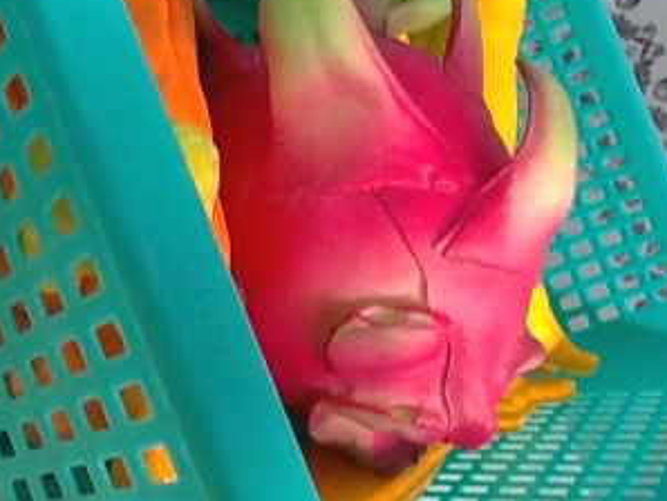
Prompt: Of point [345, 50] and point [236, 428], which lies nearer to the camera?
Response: point [236, 428]

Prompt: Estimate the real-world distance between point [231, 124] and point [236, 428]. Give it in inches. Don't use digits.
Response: five inches

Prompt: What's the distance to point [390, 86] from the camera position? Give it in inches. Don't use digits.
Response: eight inches

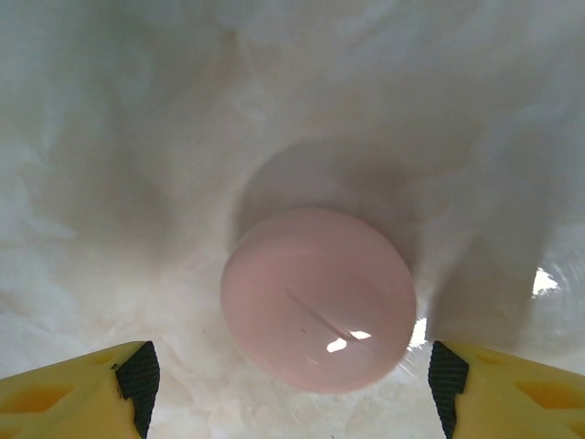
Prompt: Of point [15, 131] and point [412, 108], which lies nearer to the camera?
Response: point [412, 108]

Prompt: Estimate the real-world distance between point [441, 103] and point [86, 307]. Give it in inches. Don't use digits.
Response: five inches

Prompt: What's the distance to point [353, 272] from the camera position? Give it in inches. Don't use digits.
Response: three inches

